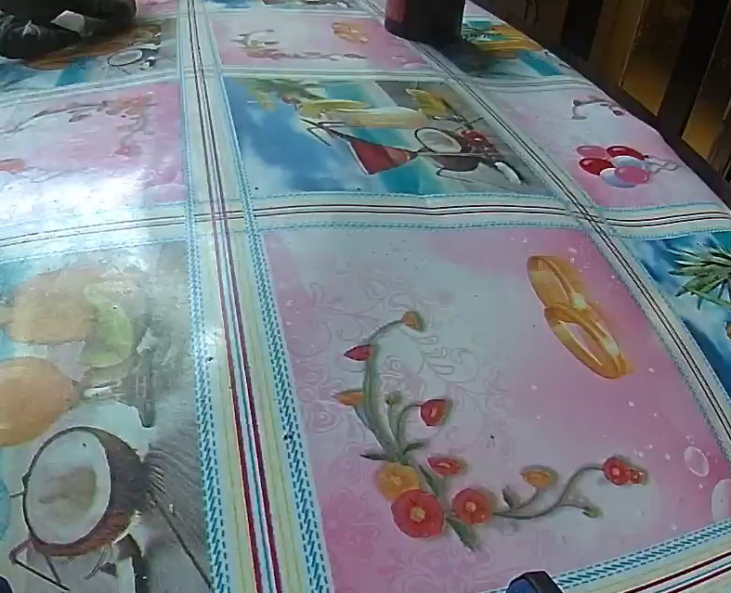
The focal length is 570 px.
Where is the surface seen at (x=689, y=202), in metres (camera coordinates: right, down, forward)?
(0.167, -0.056, 0.259)

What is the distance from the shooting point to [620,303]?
0.194 meters

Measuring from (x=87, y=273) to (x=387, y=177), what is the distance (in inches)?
4.75

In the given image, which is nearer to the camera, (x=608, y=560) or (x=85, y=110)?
(x=608, y=560)

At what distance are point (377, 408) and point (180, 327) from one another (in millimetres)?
59

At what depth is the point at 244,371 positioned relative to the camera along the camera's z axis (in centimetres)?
14.6

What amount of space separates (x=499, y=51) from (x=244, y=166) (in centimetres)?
26.9

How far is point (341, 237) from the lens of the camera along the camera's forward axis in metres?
0.194

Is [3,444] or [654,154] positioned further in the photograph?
[654,154]

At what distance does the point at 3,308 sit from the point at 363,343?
0.361 ft

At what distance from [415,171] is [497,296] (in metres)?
0.077

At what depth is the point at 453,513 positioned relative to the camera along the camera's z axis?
0.409ft

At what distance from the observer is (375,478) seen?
12.8cm

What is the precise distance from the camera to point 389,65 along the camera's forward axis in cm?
34.1

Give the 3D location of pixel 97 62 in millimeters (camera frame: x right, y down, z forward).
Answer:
(-155, -155, 311)

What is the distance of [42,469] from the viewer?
0.115 meters

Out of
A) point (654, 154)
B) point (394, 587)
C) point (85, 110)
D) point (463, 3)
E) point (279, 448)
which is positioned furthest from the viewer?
point (463, 3)

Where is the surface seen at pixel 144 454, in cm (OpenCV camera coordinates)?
(-5.1, 3.6, 12.3)

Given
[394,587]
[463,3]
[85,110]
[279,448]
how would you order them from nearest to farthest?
[394,587] → [279,448] → [85,110] → [463,3]

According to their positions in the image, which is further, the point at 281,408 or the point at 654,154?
the point at 654,154

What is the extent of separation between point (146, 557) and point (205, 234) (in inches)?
4.39

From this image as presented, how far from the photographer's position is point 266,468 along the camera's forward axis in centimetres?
12.5

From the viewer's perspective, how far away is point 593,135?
0.301 meters
